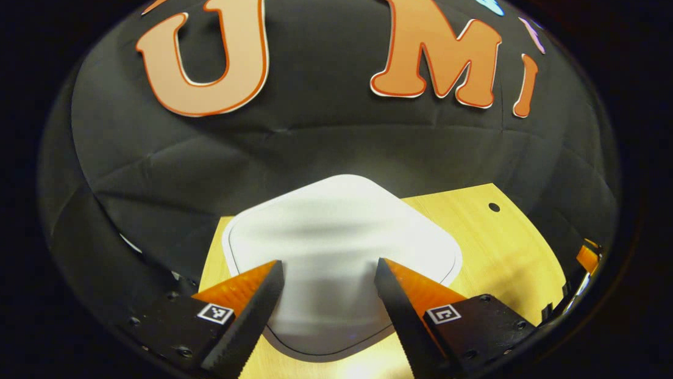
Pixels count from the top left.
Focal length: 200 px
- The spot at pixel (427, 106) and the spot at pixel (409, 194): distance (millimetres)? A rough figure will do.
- about 381 mm
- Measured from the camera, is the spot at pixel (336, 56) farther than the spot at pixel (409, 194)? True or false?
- false
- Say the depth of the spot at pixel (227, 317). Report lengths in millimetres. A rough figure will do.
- about 59 mm
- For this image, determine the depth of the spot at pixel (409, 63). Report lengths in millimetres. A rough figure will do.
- about 284 mm
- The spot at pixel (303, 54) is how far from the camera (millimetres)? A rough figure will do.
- about 252 mm
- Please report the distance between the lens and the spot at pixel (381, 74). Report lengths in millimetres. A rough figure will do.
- about 301 mm
